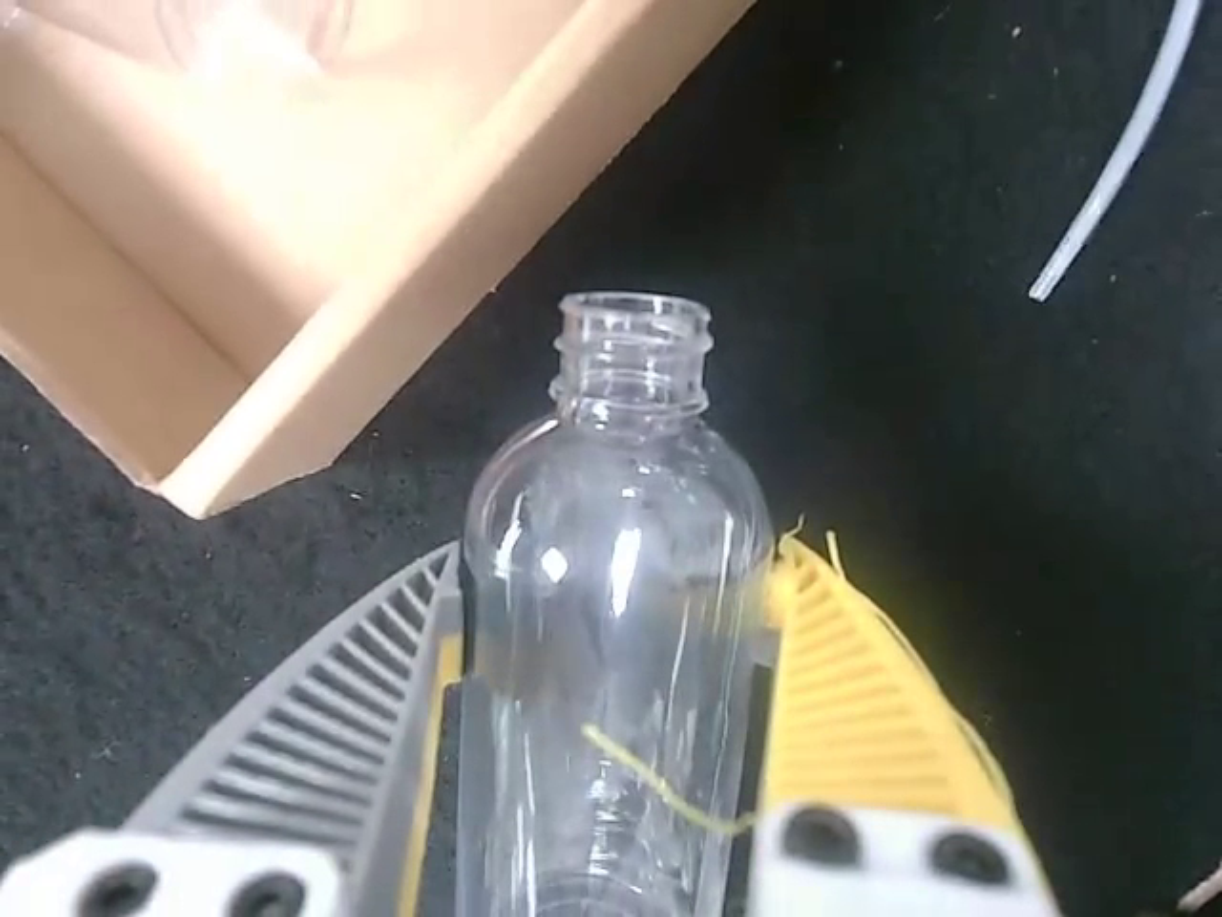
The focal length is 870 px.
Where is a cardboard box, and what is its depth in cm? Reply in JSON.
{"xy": [235, 268], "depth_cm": 18.4}
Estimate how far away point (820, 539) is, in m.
0.17
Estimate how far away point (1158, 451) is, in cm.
16.4
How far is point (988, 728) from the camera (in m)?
0.17
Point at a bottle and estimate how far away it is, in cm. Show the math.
Position in the image: (617, 539)
Opposite edges: (465, 603), (761, 609)
Apparent size = sqrt((761 - 465)^2 + (609 - 603)^2) = 296 px
Physical size ≈ 4.1 cm
Depth = focal length * physical size / apparent size = 870 * 4.1 / 296 = 12.1 cm
